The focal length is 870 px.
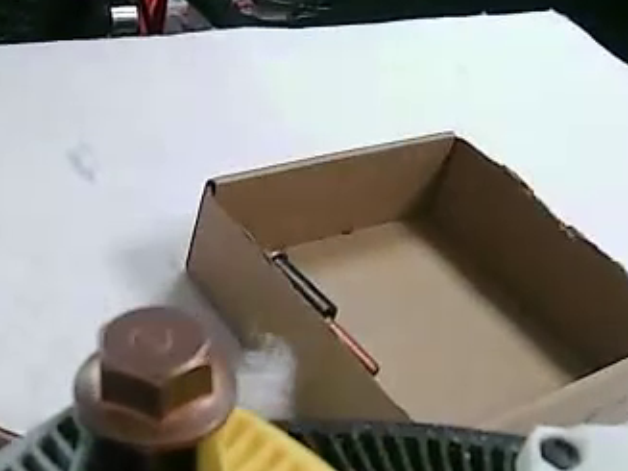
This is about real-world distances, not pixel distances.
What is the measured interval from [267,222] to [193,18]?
6.668 feet

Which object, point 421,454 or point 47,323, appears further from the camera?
point 47,323

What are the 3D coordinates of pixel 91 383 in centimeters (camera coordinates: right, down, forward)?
(-2.9, 1.9, 11.1)

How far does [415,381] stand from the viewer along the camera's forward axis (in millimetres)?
374

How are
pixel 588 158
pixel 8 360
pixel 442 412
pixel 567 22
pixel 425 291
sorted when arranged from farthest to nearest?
pixel 567 22 > pixel 588 158 > pixel 425 291 > pixel 442 412 > pixel 8 360

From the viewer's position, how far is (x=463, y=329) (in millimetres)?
410

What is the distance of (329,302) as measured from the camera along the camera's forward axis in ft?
1.22

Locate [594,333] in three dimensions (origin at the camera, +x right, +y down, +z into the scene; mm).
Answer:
(125, 44, 414)

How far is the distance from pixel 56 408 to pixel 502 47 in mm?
492

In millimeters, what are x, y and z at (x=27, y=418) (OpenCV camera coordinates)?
(-102, 66, 302)

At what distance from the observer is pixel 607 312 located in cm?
40.7

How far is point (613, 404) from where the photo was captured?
36.3 centimetres

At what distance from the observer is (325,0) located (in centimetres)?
251.9

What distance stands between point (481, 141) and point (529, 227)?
13.9cm

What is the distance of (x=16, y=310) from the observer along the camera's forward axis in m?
0.34

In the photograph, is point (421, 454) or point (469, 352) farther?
point (469, 352)

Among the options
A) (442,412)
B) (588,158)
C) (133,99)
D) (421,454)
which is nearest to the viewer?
(421,454)

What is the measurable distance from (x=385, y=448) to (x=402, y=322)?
0.879 feet

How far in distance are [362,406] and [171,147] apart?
208 mm

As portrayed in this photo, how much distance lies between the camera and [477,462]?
0.13 m

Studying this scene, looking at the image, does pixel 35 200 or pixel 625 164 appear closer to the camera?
pixel 35 200

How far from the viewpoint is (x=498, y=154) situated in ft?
1.81

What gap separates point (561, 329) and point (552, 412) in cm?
10.9
